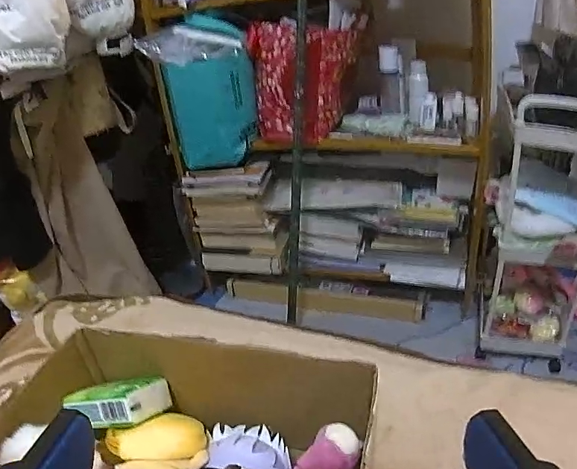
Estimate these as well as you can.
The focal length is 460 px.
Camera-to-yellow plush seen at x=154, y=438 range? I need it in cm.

28.0

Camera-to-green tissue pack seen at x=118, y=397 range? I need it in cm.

29.8

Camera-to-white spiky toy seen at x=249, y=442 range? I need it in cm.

29.9

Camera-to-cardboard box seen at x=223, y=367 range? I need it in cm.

31.7

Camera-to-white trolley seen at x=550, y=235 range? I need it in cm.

74.0

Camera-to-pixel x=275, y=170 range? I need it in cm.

105.8

